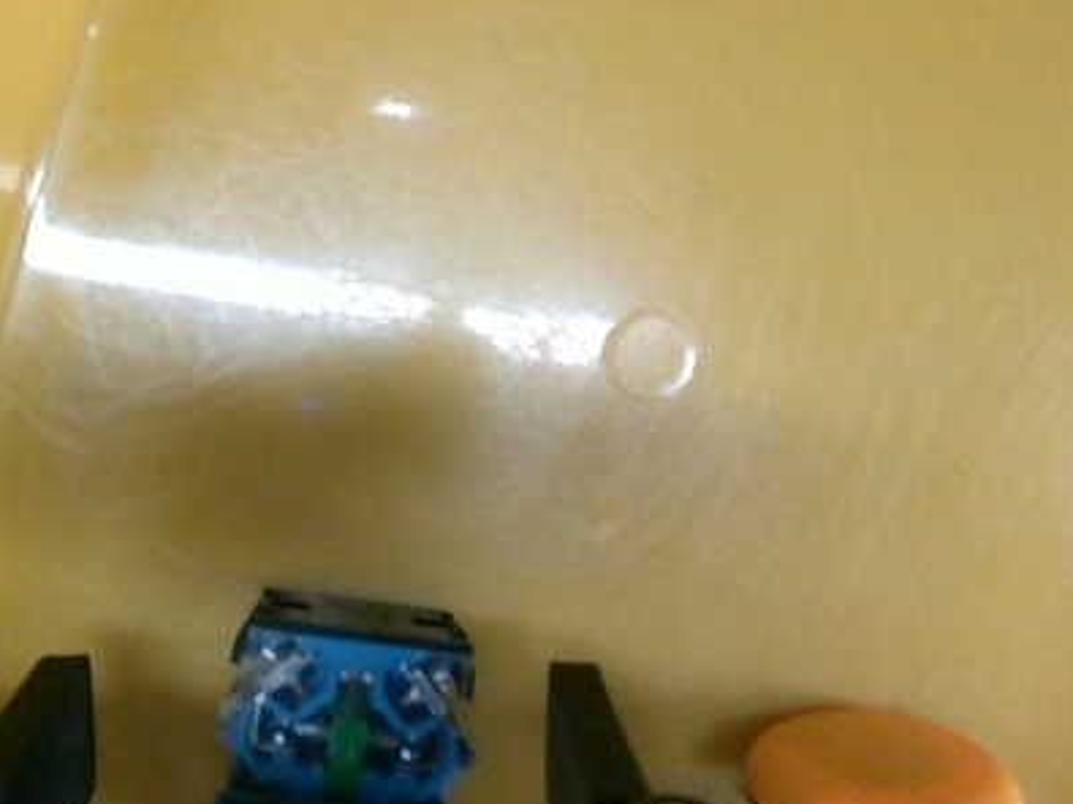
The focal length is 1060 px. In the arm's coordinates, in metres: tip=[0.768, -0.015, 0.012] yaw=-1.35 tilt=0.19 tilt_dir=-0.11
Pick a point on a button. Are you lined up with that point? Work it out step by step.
Button: pixel (343, 772)
Going straight down, the gripper lands at: (326, 710)
Error right in the picture ~ 0.002 m
Error up in the picture ~ -0.006 m
Picture right, in the arm's axes = (cos(yaw), sin(yaw)) = (cos(-1.35), sin(-1.35)) = (0.219, -0.976)
Picture up, in the arm's axes = (-sin(yaw), cos(yaw)) = (0.976, 0.219)
Move = error right * picture right + error up * picture up = 0.002 * (0.219, -0.976) + (-0.006) * (0.976, 0.219) = (-0.005, -0.003) m
New position = tip + move = (0.768, -0.015) + (-0.005, -0.003) = (0.763, -0.018) m
Distance to move = sqrt((-0.005)**2 + (-0.003)**2) = 0.006 m
Lined up (within 0.02 m)? 0.006 < 0.02, so yes
